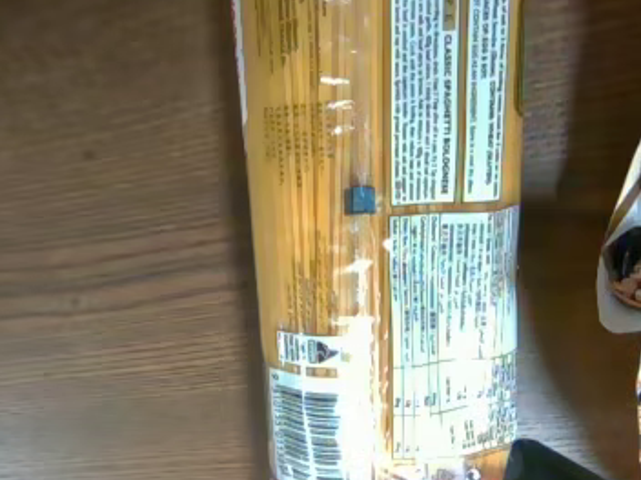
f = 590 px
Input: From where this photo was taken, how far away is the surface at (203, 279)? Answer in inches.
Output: 8.8 in.
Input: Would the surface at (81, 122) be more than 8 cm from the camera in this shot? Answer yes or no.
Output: Yes.
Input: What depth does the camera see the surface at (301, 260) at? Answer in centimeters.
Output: 18.7 cm.
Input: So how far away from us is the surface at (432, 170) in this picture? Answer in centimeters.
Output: 18.0 cm.
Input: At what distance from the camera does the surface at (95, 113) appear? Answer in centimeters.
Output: 21.0 cm.
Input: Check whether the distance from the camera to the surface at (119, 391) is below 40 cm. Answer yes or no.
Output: Yes.
